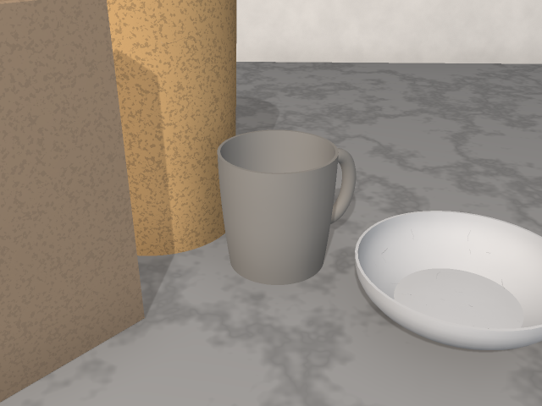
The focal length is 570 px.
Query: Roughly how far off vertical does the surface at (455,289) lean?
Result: 90 degrees
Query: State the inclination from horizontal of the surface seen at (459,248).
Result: 40 degrees
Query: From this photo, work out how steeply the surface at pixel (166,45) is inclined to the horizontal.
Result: 88 degrees
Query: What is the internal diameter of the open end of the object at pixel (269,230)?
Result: 7.3 centimetres
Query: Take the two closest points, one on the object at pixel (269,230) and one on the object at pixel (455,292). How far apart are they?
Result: 2.2 centimetres
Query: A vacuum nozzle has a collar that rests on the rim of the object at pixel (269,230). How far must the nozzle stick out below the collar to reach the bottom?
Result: 7.8 centimetres
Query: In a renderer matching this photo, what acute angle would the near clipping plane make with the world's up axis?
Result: 27 degrees
